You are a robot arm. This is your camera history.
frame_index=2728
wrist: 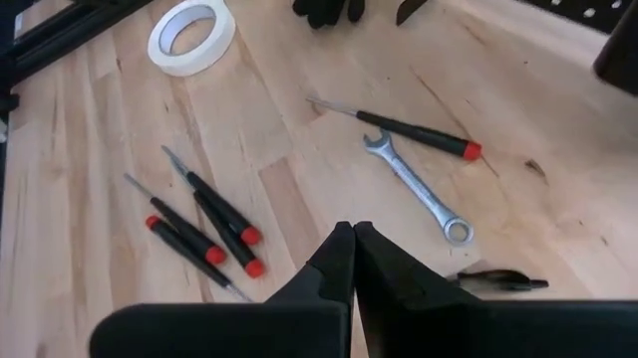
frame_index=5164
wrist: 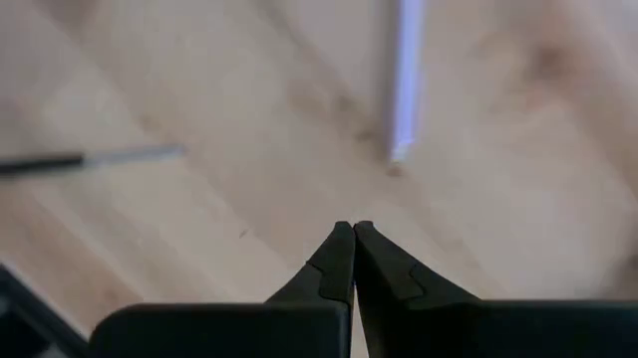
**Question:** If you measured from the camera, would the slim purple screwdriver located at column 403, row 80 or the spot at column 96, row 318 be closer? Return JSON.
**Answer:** {"estimate": "slim purple screwdriver located at column 403, row 80"}

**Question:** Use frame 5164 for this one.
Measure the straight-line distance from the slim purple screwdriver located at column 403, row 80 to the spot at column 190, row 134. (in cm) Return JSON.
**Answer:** {"estimate_cm": 12}

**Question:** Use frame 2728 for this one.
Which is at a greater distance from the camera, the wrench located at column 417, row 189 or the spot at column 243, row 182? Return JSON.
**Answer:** {"estimate": "spot at column 243, row 182"}

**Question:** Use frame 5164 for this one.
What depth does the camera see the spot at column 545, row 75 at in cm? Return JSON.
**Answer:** {"estimate_cm": 17}

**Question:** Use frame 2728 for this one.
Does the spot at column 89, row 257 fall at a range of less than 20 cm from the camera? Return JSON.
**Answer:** {"estimate": false}

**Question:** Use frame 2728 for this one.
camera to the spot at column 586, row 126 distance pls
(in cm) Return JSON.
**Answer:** {"estimate_cm": 25}

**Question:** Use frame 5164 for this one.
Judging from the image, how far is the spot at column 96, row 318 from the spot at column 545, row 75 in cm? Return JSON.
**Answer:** {"estimate_cm": 31}

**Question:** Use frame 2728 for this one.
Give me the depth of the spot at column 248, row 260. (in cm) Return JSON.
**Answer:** {"estimate_cm": 27}

